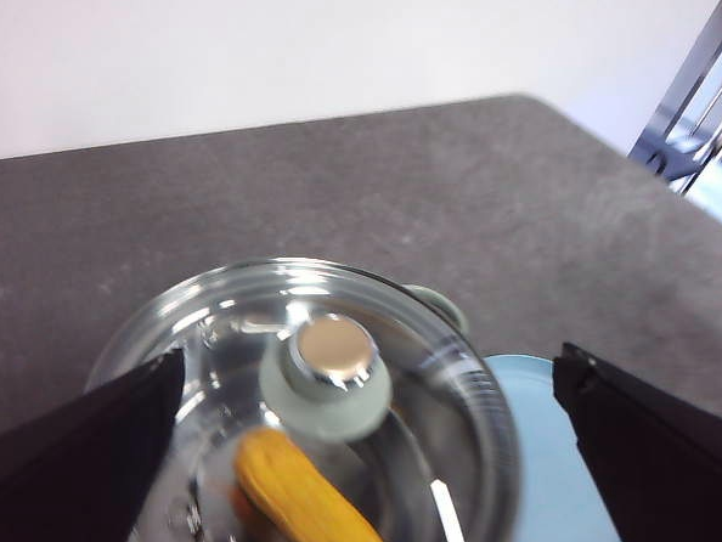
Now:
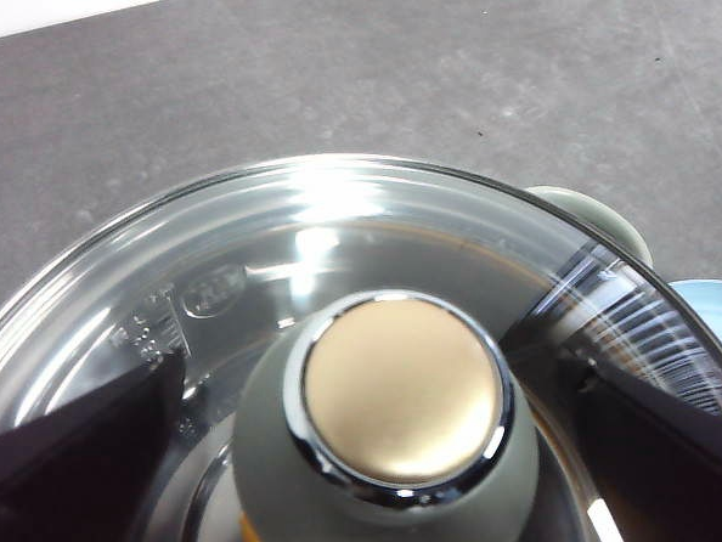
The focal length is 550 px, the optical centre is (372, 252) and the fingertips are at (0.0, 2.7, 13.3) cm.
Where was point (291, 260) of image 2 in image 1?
[272, 318]
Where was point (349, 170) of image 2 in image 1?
[308, 268]
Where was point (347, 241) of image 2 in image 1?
[303, 309]
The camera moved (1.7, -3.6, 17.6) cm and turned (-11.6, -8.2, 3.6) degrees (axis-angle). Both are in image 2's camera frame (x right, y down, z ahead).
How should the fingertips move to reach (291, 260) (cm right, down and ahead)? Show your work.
In image 1: (272, 318)
Lens distortion: small
Corrected for the turn = (272, 318) rotated by (11.6, 8.2, -3.6) degrees = (353, 210)
Disparity in x = 353 - 291 = 62 px
Pixels from centre = 353 - 372 = -19 px
Depth = (focal length * move right - pixels from centre * move ahead) / disparity = (550 * 1.7 - (-19) * 17.6) / 62 = (935 - (-334.4)) / 62 = 1269.4 / 62 = 20.5 cm
Right of the camera = (x - centre x) * depth / focal length = (291 - 372) * 20.5 / 550 = -3.0 cm
Down from the camera = (y - centre y) * depth / focal length = (260 - 252) * 20.5 / 550 = 0.3 cm
From the fingertips = (right, down, depth) - fingertips = (-3.0, 0.3, 20.5) - (0.0, 2.7, 13.3) = (-3.0, -2.4, 7.2) cm
Is that point where the fingertips would close? no
